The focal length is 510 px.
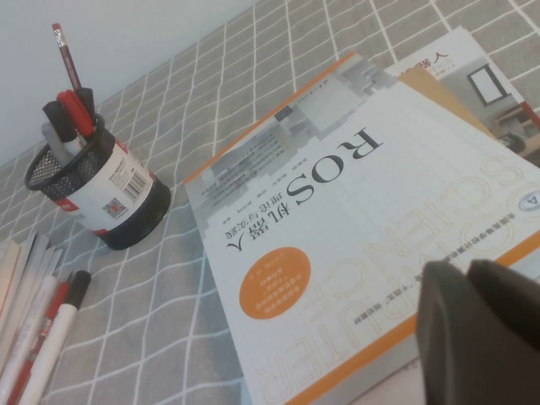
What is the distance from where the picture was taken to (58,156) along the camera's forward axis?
450mm

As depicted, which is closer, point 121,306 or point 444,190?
point 444,190

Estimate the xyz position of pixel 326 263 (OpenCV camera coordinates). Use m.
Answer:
(0.037, 0.032, 0.294)

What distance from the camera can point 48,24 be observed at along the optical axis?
0.711 m

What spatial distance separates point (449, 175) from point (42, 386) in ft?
1.157

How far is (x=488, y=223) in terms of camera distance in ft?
0.817

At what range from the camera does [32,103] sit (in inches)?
31.22

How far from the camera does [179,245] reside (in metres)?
0.448

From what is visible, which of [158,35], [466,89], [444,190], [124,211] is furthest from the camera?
[158,35]

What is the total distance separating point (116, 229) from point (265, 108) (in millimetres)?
195

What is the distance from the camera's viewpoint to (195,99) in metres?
0.636

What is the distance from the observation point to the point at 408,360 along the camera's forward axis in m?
0.238

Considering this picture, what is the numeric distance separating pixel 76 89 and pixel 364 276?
313 millimetres

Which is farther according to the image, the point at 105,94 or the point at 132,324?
the point at 105,94

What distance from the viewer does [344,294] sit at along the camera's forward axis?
10.74 inches

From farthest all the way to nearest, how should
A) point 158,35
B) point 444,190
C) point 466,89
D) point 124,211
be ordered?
point 158,35
point 124,211
point 466,89
point 444,190

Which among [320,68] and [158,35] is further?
[158,35]

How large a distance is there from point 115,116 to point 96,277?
0.328 m

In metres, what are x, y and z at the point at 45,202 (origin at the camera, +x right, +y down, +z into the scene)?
(-0.284, -0.008, 0.673)

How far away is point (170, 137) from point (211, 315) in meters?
0.296

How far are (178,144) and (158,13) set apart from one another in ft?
0.833

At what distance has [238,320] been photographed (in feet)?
1.004

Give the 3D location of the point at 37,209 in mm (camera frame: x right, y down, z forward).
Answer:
(-294, 2, 670)
